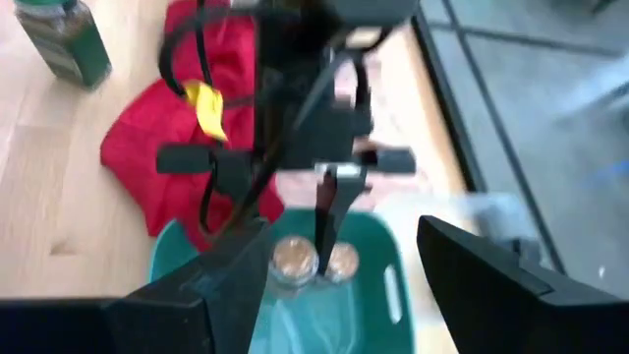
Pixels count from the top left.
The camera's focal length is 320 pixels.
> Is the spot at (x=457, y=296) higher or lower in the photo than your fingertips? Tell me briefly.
In the photo, the spot at (x=457, y=296) appears lower than the fingertips.
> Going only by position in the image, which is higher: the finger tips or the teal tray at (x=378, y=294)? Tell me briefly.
In the image, the finger tips appear higher than the teal tray at (x=378, y=294).
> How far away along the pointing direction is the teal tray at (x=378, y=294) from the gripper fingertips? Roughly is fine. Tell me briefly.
About 0.15 m.
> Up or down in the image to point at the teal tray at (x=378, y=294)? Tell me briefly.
Shift down.
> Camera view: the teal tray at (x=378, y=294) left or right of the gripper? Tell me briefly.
Confirmed: right.
